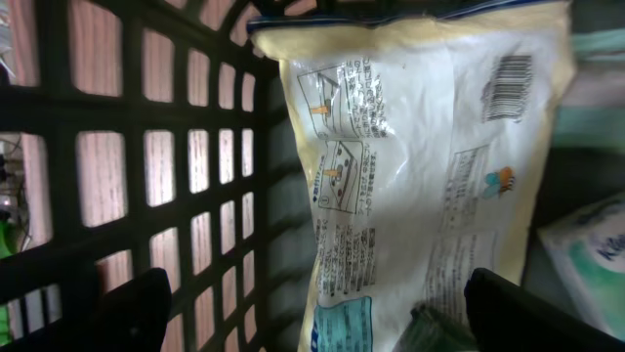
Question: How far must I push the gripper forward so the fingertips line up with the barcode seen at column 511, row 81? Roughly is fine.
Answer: Around 0.05 meters

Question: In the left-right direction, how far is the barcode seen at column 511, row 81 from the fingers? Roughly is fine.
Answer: Right by 0.08 meters

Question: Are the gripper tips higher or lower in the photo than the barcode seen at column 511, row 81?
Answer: Lower

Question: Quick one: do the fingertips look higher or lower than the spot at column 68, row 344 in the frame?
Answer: Higher

